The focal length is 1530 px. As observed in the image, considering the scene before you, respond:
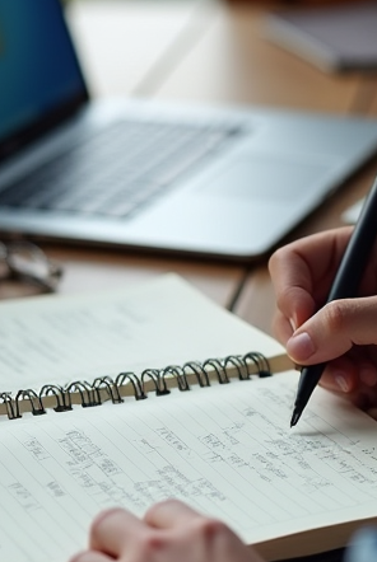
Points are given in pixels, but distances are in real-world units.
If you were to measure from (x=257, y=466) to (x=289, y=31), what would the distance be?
1187mm

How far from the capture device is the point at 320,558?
723 mm

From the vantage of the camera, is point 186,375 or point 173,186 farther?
point 173,186

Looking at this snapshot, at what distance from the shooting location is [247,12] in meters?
2.10

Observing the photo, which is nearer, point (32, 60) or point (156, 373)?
point (156, 373)

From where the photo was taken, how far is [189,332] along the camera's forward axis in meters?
0.98

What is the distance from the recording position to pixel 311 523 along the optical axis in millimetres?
722

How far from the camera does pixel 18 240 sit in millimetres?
1219

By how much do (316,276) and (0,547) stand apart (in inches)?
13.4

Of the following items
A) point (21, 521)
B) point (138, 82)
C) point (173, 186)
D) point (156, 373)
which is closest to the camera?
point (21, 521)

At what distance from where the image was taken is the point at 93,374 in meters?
0.91

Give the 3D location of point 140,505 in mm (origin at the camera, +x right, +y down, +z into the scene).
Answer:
(-23, 107, 732)

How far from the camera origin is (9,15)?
56.4 inches

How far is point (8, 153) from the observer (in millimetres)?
1379

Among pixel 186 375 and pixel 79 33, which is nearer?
pixel 186 375

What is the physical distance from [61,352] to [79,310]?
83 millimetres

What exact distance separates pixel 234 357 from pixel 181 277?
8.5 inches

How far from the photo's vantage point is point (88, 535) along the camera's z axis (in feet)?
2.30

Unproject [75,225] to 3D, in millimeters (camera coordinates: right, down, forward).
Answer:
(-90, -44, 1220)

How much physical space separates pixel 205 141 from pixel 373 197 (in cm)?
55

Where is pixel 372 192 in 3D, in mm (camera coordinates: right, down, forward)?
(112, -54, 936)

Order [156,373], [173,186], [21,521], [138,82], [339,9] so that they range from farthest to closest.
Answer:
[339,9] → [138,82] → [173,186] → [156,373] → [21,521]

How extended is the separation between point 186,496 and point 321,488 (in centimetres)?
7
